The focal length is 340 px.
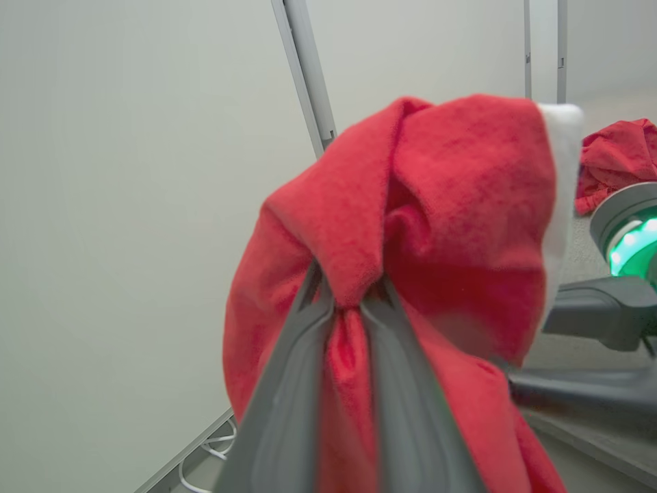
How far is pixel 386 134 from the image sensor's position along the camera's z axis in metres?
0.085

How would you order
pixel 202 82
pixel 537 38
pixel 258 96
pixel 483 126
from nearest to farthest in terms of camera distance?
1. pixel 483 126
2. pixel 202 82
3. pixel 258 96
4. pixel 537 38

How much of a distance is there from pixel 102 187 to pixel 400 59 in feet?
2.309

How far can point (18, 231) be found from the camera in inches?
17.46

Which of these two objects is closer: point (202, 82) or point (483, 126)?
point (483, 126)

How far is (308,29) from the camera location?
0.639 meters

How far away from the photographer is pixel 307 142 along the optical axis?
69.8 cm

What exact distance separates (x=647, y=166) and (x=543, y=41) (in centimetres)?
116.8

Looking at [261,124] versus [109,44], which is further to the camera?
[261,124]

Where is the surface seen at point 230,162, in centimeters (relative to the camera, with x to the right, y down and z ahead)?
(-17.2, -15.0, 60.5)

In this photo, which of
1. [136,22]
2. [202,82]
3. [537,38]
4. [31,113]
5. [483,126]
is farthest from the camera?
[537,38]

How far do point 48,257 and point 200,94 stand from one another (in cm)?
32.2

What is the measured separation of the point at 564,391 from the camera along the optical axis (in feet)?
0.301

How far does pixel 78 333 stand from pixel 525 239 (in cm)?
61.2

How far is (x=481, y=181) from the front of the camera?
78 millimetres

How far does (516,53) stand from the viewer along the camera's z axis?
1.153 metres

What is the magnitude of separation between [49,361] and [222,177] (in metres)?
0.372

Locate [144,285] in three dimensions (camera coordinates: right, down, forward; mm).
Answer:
(-294, 62, 556)

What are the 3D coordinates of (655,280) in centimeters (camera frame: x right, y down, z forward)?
(12.2, 1.3, 11.2)

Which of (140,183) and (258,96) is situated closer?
(140,183)

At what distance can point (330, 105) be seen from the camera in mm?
714

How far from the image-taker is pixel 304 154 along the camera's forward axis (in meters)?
0.700

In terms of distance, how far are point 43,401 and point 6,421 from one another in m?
0.047
